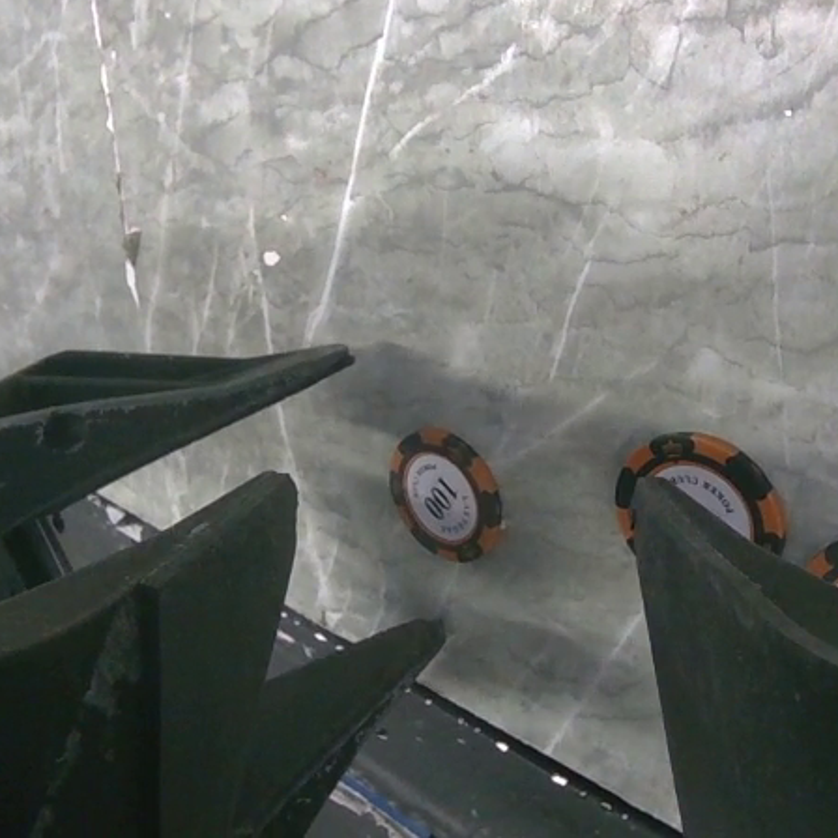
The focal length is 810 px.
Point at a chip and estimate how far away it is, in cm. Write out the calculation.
Location: (440, 477)
Edge pixels: (415, 432), (478, 557)
Span in pixels = sqrt((478 - 415)^2 + (557 - 432)^2) = 140 px
Physical span: about 4.0 cm
Depth = focal length * physical span / span in pixels = 810 * 4.0 / 140 = 23.1 cm
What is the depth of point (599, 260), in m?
0.182
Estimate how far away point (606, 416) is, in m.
0.192
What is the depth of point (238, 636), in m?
0.117
